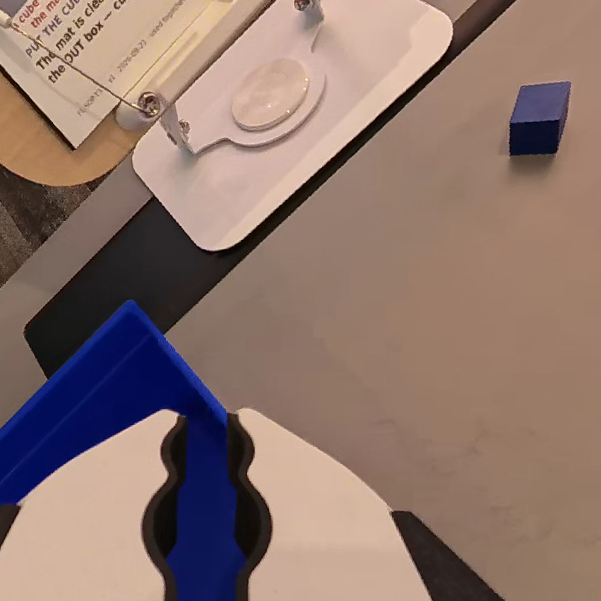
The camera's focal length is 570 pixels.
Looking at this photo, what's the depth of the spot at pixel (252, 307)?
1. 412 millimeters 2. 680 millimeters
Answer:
1
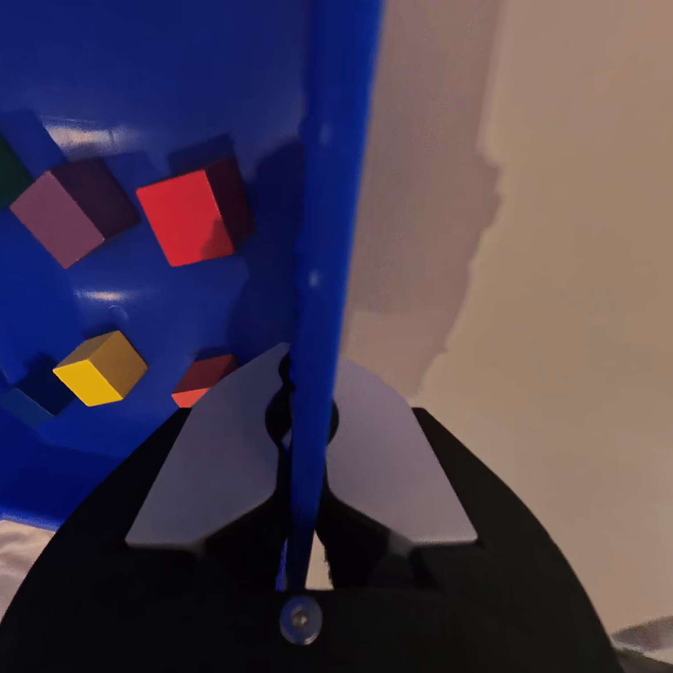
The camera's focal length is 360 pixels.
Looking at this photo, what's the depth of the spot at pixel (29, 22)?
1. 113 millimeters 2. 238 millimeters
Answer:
1
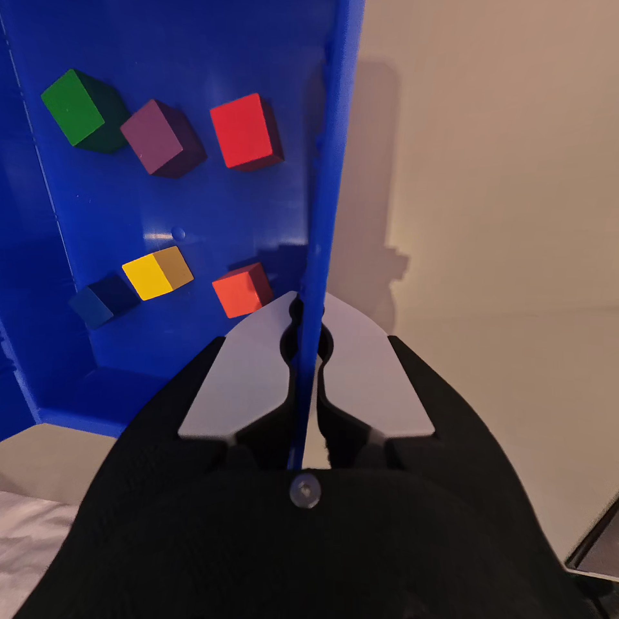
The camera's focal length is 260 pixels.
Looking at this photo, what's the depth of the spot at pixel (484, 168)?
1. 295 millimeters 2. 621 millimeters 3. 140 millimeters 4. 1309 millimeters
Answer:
3
